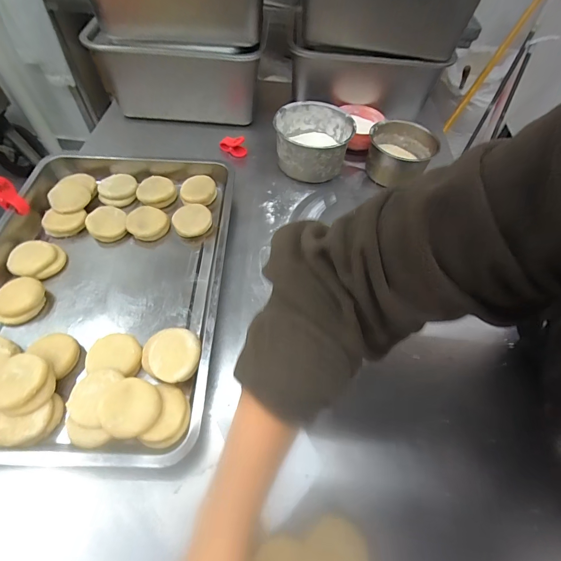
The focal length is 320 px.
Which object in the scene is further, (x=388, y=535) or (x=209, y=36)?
(x=209, y=36)

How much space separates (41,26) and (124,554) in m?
1.710

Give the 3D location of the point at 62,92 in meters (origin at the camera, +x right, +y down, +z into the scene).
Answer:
(-0.979, -0.844, 1.444)

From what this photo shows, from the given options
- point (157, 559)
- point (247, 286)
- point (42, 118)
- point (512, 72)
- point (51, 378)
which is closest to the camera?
point (157, 559)

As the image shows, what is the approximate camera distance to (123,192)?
0.563 meters

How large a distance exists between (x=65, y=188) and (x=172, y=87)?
30.2cm

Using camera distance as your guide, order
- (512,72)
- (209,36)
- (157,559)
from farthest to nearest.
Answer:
(512,72) → (209,36) → (157,559)

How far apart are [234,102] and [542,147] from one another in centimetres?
66.7

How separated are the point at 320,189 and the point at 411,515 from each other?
0.525 metres

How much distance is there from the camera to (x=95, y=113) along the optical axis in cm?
158.7

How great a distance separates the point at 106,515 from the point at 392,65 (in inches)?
33.15

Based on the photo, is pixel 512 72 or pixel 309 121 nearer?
pixel 309 121

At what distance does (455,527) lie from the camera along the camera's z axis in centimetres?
34.8

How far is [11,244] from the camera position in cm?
50.2

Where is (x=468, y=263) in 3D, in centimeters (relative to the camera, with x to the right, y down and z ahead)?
(10.9, -1.0, 18.6)

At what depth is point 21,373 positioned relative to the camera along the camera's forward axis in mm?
368

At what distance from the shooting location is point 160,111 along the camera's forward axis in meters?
0.709

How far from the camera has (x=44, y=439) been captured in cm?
36.9

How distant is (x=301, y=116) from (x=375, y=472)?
25.15 inches

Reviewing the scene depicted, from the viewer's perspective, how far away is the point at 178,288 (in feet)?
1.607

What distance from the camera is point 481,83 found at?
1.633 meters

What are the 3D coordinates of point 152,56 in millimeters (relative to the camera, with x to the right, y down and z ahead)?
(-239, -419, 602)

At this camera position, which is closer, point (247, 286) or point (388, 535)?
point (388, 535)
